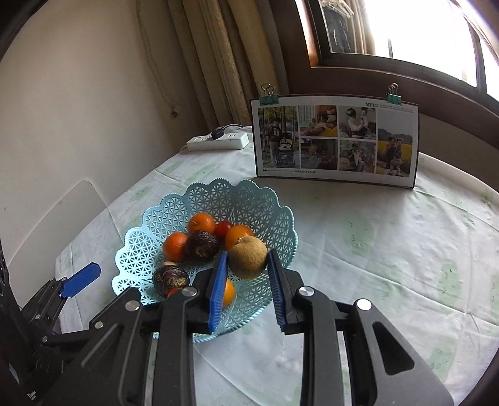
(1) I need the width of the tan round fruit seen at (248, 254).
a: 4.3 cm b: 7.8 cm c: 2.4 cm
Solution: c
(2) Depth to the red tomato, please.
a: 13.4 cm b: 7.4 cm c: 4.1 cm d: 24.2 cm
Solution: d
